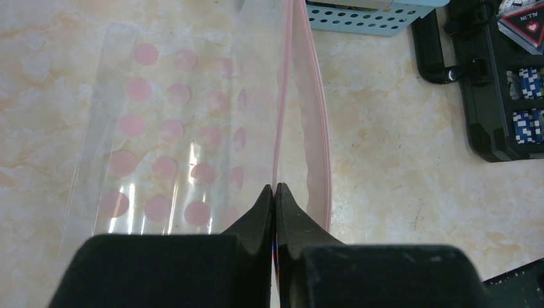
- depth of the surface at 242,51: 0.316 m.
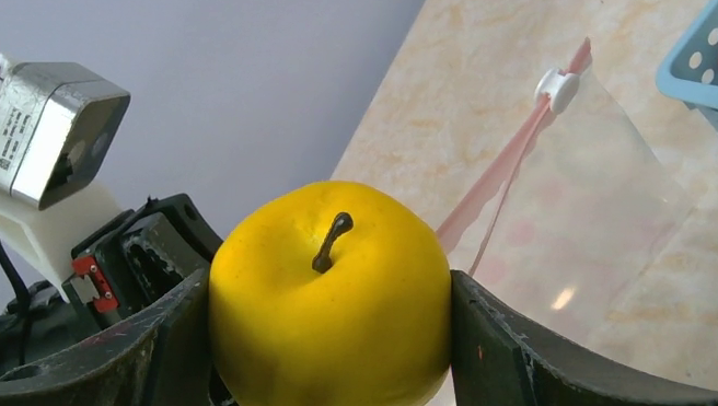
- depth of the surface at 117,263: 0.154 m.
